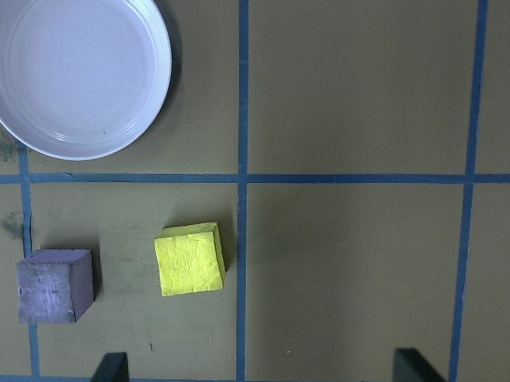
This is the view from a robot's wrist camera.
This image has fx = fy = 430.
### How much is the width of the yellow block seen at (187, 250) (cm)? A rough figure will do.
6 centimeters

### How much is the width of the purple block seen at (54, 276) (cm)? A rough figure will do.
7 centimeters

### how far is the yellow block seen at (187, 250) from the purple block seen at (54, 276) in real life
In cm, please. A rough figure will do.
14 centimeters

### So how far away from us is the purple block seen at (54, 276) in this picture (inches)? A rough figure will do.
17 inches

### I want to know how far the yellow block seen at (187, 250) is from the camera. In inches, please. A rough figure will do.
17 inches

